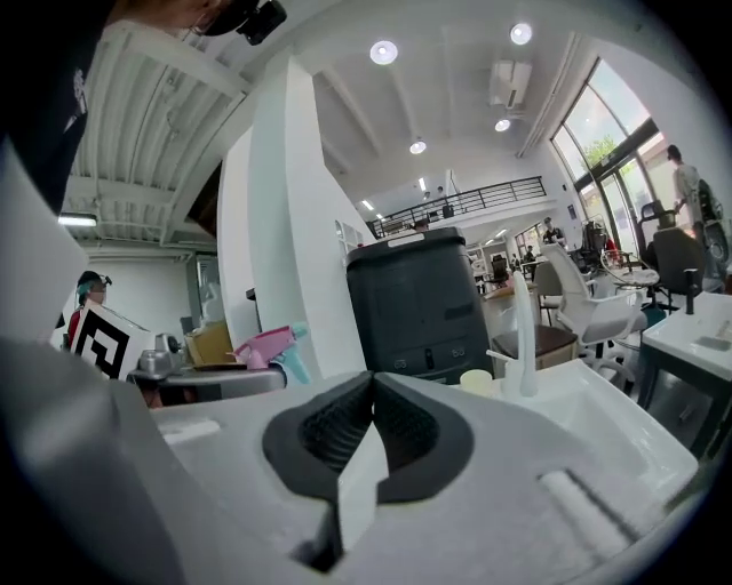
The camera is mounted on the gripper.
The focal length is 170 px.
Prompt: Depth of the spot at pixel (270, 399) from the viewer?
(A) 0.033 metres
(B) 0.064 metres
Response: B

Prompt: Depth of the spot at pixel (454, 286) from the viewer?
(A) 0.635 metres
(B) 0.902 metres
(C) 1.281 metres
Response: A

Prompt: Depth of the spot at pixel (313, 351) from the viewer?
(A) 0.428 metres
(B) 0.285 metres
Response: A

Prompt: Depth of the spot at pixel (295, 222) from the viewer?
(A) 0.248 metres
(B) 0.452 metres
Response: B

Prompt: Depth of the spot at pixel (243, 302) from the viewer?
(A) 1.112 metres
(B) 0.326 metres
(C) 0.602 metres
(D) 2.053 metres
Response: A

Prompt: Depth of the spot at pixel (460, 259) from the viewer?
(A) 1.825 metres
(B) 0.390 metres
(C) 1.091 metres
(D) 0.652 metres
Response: D

